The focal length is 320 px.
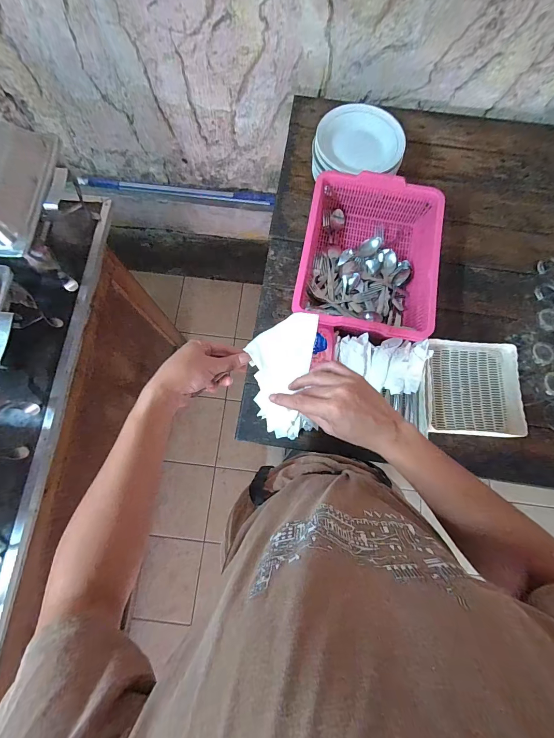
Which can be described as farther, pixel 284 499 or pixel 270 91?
pixel 270 91

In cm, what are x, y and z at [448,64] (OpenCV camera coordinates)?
(48.4, -85.8, 90.2)

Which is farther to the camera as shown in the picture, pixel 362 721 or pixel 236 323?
pixel 236 323

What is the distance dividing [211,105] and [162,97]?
0.171 m

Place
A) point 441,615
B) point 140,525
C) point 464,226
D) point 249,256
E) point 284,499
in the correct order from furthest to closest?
point 249,256 → point 464,226 → point 284,499 → point 140,525 → point 441,615

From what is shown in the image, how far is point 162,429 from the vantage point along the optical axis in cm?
41.0

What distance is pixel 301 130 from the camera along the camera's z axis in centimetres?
96.1

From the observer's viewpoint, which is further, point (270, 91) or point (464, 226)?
point (270, 91)

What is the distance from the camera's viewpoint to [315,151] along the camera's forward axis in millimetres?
831

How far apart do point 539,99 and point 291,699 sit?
4.794 ft

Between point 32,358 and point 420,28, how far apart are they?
1.251 m

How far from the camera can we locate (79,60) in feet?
3.390

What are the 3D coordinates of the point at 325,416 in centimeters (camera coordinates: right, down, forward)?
(5.7, 5.7, 37.9)

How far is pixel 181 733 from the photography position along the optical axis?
17.6 cm

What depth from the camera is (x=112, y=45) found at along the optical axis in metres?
0.981

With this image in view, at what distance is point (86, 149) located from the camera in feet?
4.515

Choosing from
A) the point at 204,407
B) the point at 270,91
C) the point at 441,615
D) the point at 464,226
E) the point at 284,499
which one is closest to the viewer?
the point at 441,615

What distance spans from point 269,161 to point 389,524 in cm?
141.1

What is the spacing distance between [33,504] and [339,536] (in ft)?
2.107

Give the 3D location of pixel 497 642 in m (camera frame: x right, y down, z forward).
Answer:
(0.132, 0.163, 0.191)

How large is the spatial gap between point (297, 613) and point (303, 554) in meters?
0.059

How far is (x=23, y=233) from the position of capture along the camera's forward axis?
0.556 meters

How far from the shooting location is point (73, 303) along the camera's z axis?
2.364 feet
